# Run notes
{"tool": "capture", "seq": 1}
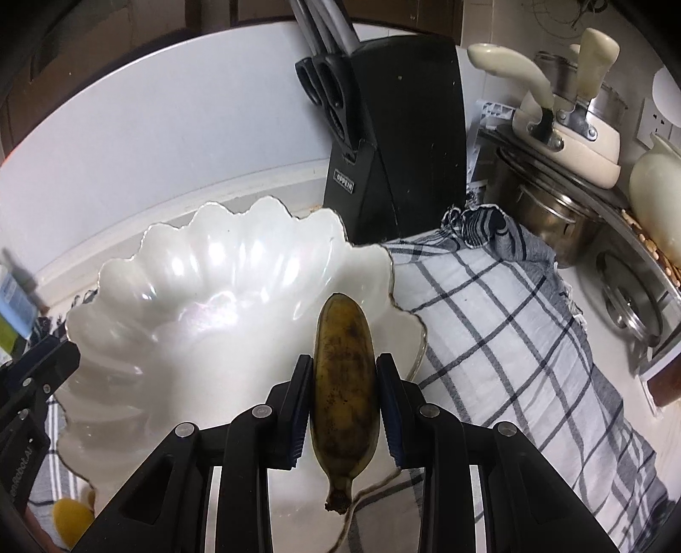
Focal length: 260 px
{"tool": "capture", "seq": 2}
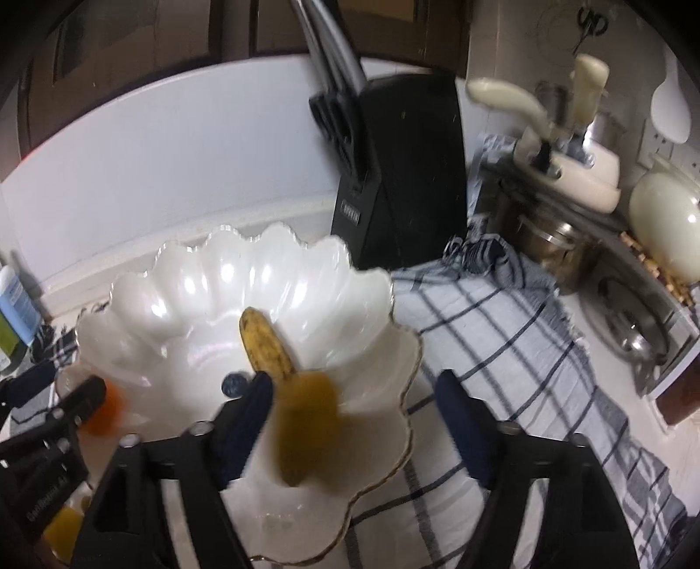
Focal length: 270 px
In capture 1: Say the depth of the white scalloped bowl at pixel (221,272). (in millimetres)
229 mm
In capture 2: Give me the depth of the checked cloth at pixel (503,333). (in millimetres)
256 mm
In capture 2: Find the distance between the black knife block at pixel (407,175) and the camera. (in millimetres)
232 mm
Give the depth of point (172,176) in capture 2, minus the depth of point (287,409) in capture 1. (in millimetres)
162 mm
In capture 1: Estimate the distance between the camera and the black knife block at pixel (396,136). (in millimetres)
190 mm
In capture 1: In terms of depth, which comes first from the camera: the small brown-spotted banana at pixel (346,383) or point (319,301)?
The small brown-spotted banana at pixel (346,383)
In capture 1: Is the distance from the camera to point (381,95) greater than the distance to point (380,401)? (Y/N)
Y
